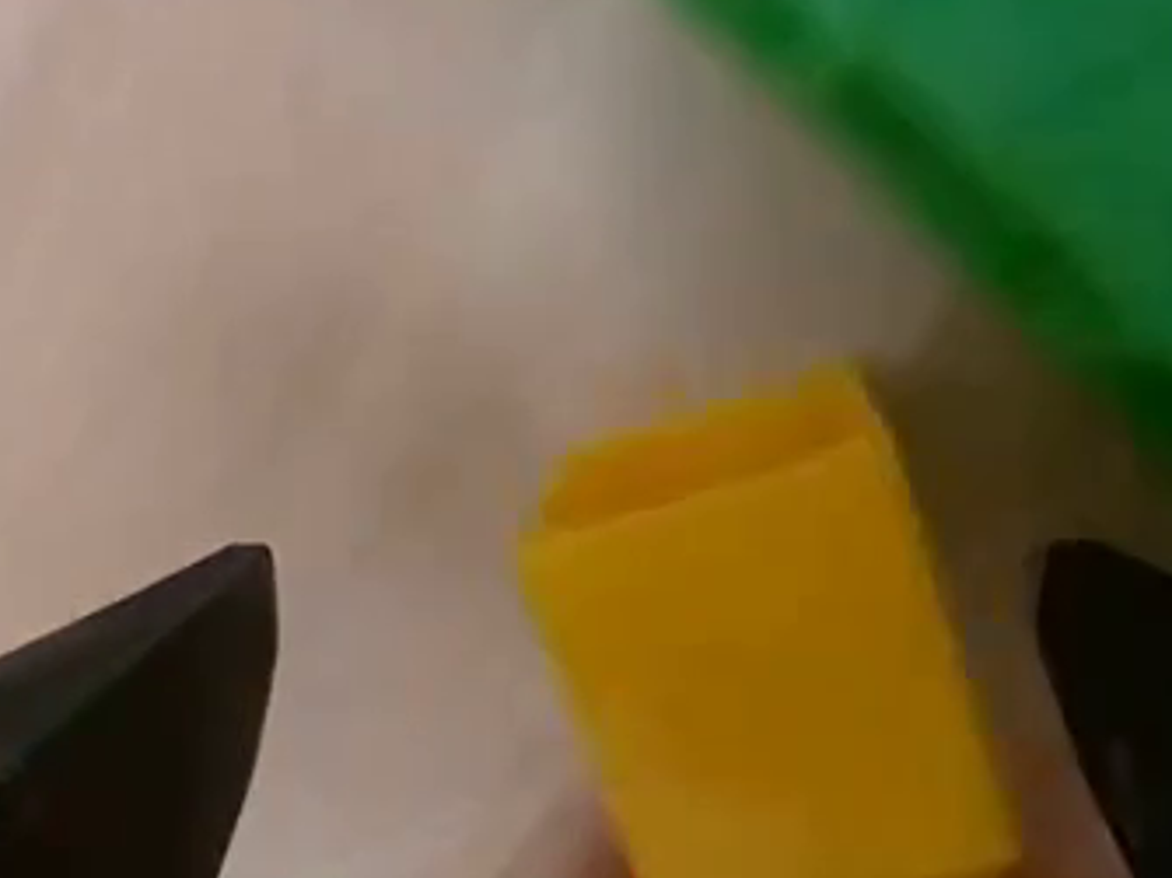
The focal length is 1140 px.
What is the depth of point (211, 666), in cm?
8.9
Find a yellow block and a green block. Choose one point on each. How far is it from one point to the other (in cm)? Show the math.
Yellow block: at (764, 673), depth: about 9.6 cm
Green block: at (1149, 173), depth: about 8.1 cm
Gap in the image plane: about 4.6 cm
Depth gap = 9.6 - 8.1 = 1.5 cm
Straight-line distance = sqrt(gap in the image plane^2 + depth gap^2) = sqrt(4.6^2 + 1.5^2) = 4.8 cm
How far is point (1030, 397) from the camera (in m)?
0.116
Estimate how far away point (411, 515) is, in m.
0.129
